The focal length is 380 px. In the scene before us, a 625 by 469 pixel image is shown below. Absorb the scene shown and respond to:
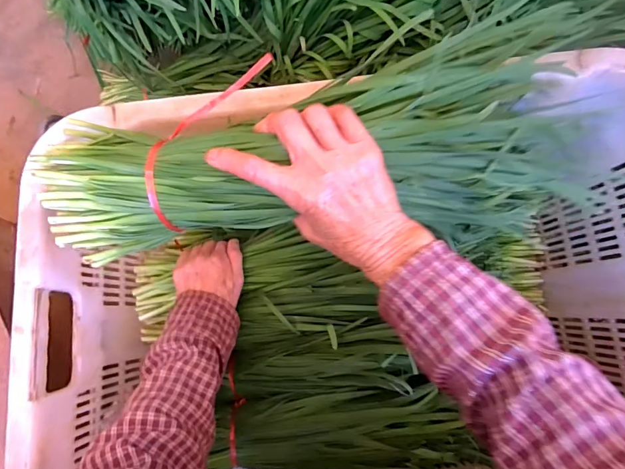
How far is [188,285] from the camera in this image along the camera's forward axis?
1.585 feet

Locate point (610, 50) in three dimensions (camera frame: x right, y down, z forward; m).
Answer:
(0.296, -0.183, 0.382)

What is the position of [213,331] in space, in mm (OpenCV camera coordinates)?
(-116, 113, 443)

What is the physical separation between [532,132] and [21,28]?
1.040 m

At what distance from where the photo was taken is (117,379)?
1.564 ft

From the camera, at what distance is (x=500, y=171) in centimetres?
30.8

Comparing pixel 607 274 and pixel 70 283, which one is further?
pixel 607 274

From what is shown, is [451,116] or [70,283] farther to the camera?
[70,283]

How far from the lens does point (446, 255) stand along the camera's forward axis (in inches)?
10.66

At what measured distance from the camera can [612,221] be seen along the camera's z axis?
458 mm

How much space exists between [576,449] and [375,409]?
0.288 metres

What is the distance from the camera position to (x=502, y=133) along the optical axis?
29.9 cm

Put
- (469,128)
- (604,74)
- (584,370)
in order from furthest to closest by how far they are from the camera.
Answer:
1. (604,74)
2. (469,128)
3. (584,370)

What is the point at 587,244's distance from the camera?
1.653ft

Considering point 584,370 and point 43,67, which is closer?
point 584,370

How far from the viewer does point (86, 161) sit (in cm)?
30.6

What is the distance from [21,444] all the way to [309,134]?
37.8cm

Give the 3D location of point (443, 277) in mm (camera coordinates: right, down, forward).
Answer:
(89, 29, 260)

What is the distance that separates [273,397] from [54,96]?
0.766m

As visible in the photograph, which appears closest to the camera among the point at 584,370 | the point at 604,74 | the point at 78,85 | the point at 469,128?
the point at 584,370

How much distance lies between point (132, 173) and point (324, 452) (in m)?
0.408

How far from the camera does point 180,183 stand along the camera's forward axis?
12.12 inches

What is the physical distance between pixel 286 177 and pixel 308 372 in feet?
1.020
